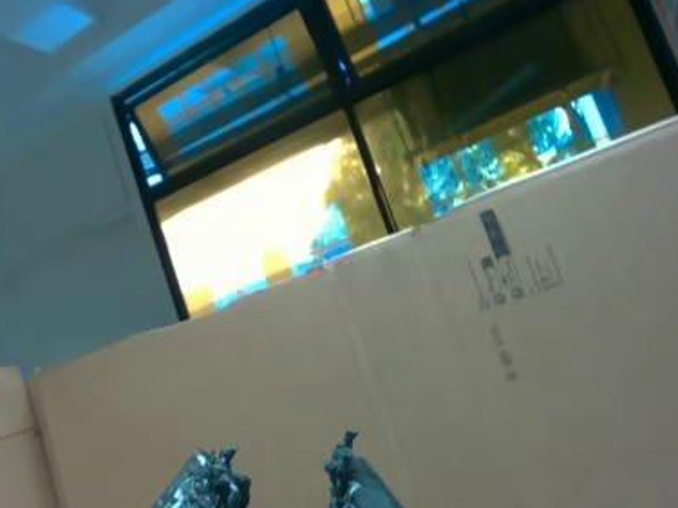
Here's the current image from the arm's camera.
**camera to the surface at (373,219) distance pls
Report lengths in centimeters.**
approx. 297.4 cm

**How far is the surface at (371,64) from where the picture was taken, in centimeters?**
approx. 300.6 cm

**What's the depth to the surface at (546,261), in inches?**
approx. 31.1 in

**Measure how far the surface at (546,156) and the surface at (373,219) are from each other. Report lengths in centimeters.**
approx. 84.6 cm

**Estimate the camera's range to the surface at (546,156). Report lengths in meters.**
approx. 2.770 m

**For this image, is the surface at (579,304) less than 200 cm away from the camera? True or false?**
true

